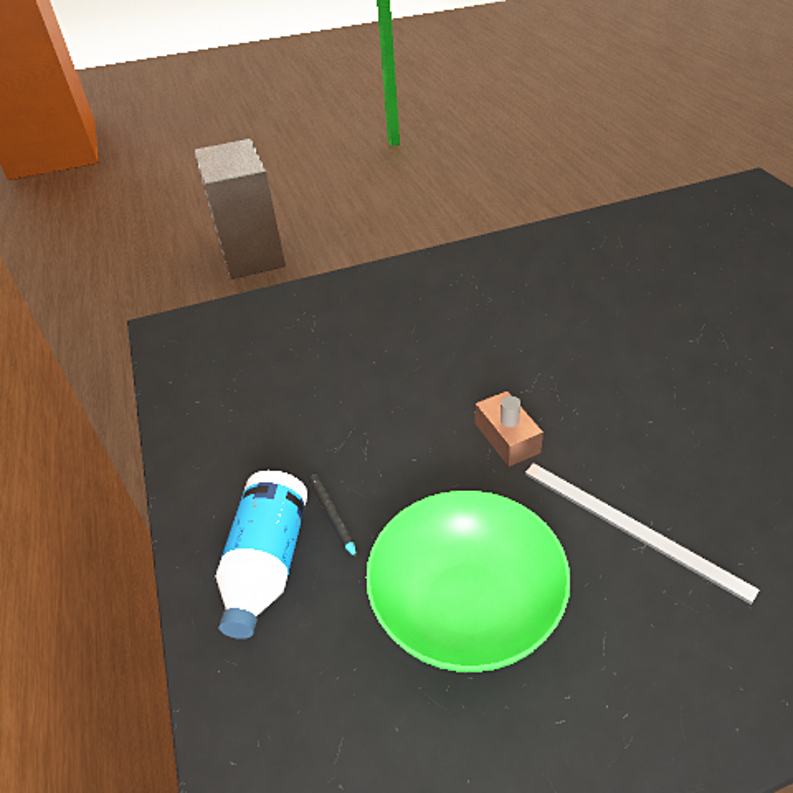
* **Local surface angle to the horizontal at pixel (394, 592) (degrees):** 42
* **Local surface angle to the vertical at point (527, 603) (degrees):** 59
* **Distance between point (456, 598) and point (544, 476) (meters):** 0.174
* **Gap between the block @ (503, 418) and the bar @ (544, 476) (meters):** 0.012
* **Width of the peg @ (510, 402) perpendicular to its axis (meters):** 0.021
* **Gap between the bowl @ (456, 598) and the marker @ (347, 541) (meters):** 0.041
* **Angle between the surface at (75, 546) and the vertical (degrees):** 0
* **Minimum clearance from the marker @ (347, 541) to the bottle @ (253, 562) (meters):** 0.017
